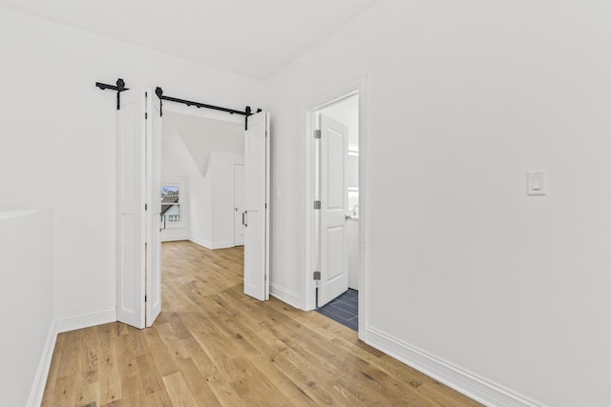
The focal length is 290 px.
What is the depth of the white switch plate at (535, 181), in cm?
148.2
